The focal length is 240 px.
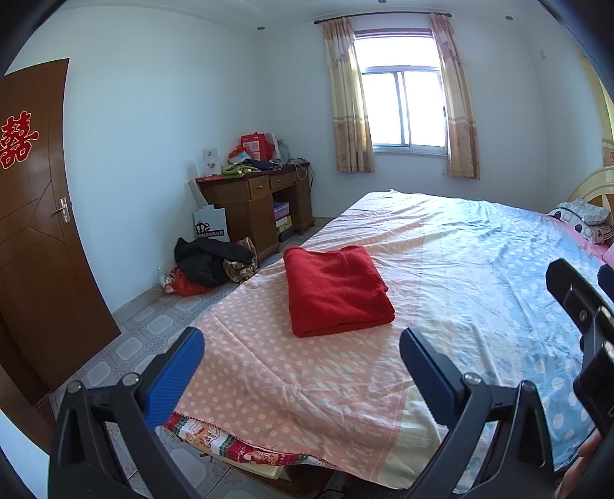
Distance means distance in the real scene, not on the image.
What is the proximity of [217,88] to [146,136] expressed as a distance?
95.3 centimetres

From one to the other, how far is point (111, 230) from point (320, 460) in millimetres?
1777

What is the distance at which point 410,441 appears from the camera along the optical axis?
0.20 meters

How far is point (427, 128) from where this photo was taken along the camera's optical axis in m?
1.84

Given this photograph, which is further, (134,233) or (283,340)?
(134,233)

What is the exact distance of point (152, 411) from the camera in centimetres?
5.5

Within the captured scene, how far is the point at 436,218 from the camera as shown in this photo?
90.7cm

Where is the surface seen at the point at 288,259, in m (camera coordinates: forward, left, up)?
(0.525, 0.025, 0.006)

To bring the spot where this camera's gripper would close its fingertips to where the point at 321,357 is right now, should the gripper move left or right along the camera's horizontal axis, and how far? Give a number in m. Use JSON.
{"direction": "right", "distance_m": 0.033}

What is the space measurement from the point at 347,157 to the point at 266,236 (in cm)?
117.5

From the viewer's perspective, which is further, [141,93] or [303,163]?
[303,163]

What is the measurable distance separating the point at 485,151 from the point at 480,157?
0.09m

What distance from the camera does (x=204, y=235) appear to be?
1938 mm

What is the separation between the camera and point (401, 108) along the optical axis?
186.2 centimetres

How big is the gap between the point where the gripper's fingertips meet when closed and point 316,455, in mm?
235

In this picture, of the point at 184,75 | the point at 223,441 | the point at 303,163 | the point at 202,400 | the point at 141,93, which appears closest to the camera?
the point at 223,441

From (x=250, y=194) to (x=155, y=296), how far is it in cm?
110.7

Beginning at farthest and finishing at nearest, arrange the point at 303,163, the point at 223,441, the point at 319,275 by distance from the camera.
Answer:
the point at 303,163 → the point at 319,275 → the point at 223,441

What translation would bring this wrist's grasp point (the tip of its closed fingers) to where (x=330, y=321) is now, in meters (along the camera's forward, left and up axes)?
(0.234, -0.050, -0.060)

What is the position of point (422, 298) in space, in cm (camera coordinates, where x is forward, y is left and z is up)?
(42.4, -24.8, -7.4)

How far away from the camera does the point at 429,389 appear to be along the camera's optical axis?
0.07 metres

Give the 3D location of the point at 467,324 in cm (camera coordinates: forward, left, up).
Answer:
(33.0, -30.0, -11.1)

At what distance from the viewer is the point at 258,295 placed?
48.8cm

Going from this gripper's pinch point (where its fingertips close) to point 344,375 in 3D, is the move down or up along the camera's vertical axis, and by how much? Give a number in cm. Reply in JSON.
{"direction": "down", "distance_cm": 12.5}

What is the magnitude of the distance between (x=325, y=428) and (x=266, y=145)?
2516 mm

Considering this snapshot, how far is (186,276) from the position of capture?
162.8cm

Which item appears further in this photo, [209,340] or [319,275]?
[319,275]
